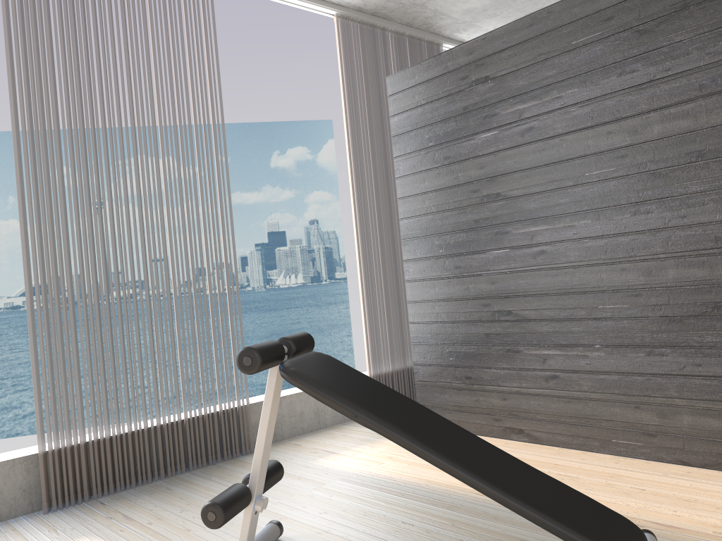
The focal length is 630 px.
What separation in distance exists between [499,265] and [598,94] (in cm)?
96

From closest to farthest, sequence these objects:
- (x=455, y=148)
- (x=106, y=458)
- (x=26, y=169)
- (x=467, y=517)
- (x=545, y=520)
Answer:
(x=545, y=520), (x=467, y=517), (x=26, y=169), (x=106, y=458), (x=455, y=148)

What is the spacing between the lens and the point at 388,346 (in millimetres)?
4342

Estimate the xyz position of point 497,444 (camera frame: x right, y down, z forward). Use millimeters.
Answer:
(710, 904, 3252)

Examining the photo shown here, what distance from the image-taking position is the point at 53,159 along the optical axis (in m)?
2.95

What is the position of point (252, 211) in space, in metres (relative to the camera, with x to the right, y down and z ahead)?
(-5.67, -3.07, 32.56)

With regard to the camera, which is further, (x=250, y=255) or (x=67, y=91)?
(x=250, y=255)

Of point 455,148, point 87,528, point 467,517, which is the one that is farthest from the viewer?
point 455,148

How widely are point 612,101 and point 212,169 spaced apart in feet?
6.84

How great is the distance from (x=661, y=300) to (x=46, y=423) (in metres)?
2.77

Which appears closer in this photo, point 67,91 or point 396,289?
point 67,91

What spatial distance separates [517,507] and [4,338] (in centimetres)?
3329

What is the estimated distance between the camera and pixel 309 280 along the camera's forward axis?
33.0m

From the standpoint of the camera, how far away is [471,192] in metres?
3.40

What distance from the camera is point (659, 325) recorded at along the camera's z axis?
270 centimetres

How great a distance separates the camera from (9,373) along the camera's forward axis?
29.8 metres

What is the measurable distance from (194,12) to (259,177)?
97.5 ft

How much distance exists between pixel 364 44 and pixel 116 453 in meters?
3.06

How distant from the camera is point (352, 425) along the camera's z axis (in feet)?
13.1

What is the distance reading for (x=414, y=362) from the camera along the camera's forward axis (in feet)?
12.4

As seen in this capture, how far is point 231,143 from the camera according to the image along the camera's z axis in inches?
1278

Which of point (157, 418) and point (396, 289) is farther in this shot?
point (396, 289)

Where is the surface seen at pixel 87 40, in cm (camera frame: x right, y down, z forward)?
(-136, -115, 311)
